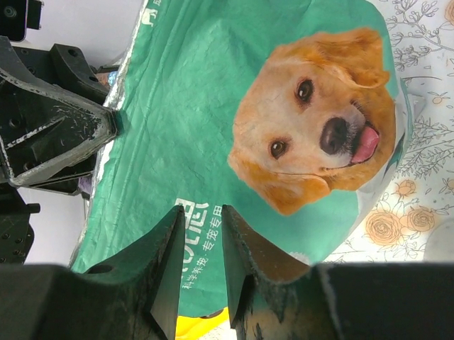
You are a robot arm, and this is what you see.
- Does the teal-and-white stand-up pouch at (x=275, y=141) lie closer than 14 cm to the tips of the claw?
Options: Yes | No
- Yes
